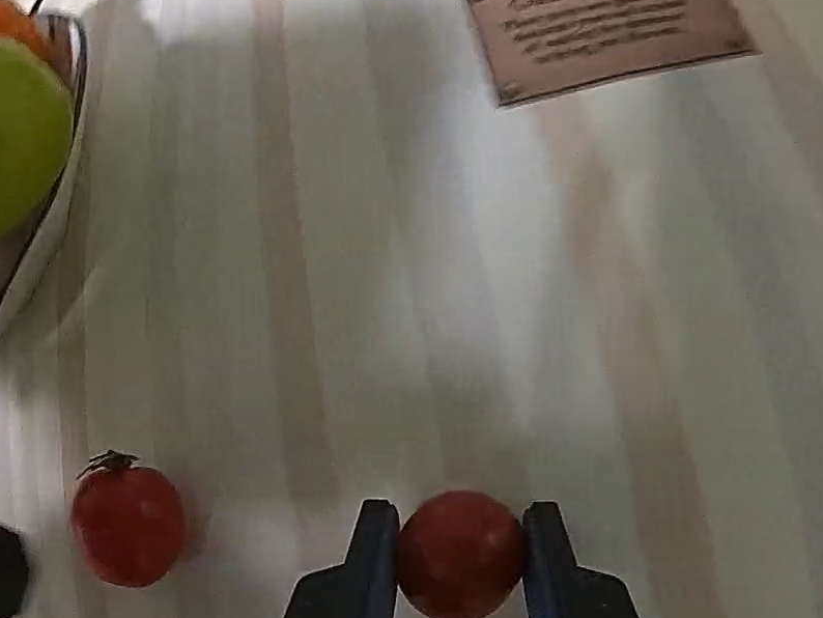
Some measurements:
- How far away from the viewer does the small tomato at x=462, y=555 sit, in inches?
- about 4.2 in
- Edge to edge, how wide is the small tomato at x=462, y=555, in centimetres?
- about 2.3 cm
